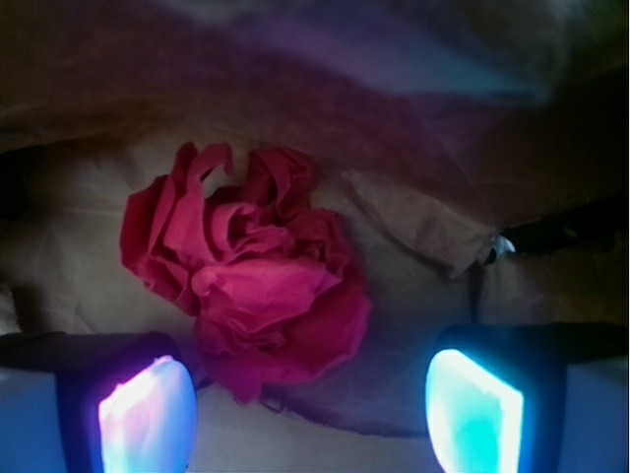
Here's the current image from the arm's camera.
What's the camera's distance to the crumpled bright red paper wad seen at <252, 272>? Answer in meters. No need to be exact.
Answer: The depth is 0.06m.
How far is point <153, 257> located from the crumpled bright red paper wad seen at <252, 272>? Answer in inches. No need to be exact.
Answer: Looks like 1in.
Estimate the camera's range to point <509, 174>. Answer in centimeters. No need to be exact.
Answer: The depth is 7cm.
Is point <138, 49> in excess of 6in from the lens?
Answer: No
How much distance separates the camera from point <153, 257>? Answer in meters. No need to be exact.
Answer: 0.07m.
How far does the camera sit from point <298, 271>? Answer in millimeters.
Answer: 63mm, roughly.
